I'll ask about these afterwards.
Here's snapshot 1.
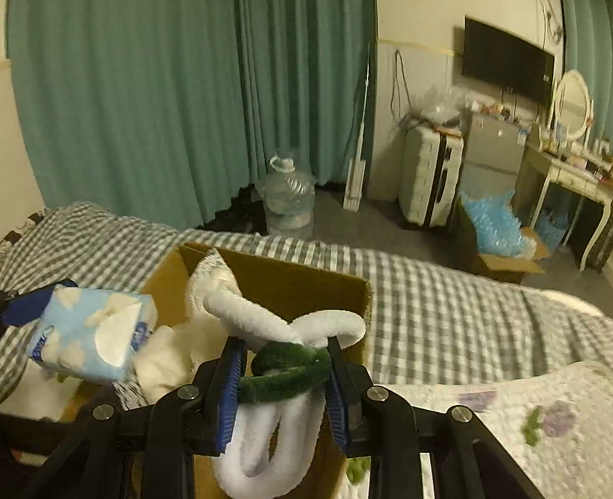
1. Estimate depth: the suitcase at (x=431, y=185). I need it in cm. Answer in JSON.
{"answer_cm": 149.0}
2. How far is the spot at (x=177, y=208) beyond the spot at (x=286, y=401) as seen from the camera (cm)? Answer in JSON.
{"answer_cm": 122.0}
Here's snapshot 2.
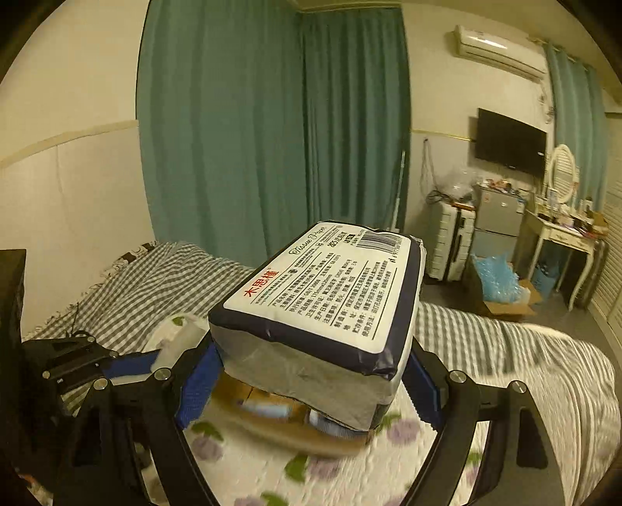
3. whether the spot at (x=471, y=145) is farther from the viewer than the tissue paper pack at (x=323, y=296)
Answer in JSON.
{"answer": true}
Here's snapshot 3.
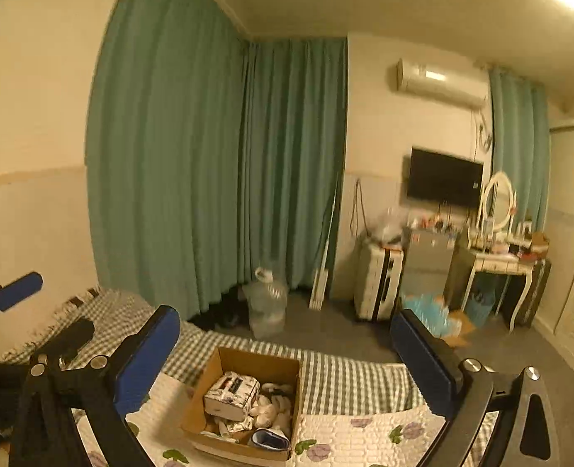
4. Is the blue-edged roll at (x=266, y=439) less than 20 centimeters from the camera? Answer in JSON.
{"answer": false}
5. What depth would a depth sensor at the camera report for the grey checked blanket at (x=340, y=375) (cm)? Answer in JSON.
{"answer_cm": 54.1}
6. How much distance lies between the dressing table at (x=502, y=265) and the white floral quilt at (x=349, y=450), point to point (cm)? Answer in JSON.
{"answer_cm": 195.3}
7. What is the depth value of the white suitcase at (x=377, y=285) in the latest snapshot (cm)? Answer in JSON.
{"answer_cm": 177.2}
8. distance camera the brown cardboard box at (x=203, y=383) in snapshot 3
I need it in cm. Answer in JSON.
{"answer_cm": 40.9}
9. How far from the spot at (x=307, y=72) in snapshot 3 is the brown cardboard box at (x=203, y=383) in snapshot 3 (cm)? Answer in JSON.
{"answer_cm": 230.1}
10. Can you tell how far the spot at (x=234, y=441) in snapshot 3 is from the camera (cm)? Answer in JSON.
{"answer_cm": 35.6}
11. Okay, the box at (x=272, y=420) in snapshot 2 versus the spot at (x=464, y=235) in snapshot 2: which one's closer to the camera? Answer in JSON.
{"answer": "box at (x=272, y=420) in snapshot 2"}
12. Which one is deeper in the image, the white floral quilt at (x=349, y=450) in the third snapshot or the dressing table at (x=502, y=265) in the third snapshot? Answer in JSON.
{"answer": "dressing table"}
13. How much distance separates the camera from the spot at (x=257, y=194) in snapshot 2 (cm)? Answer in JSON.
{"answer_cm": 146.0}
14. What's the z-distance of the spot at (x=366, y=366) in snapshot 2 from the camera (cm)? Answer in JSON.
{"answer_cm": 6.9}
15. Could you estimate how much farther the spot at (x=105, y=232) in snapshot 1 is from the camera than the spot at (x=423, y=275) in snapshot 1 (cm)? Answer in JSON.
{"answer_cm": 10.1}
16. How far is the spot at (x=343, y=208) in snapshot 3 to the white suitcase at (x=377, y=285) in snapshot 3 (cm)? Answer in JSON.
{"answer_cm": 71.7}
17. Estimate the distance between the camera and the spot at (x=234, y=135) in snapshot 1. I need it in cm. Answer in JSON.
{"answer_cm": 177.9}
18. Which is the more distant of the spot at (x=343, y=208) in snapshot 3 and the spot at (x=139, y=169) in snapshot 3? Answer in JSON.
{"answer": "spot at (x=343, y=208) in snapshot 3"}
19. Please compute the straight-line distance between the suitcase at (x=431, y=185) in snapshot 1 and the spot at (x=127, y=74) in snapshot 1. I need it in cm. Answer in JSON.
{"answer_cm": 157.2}
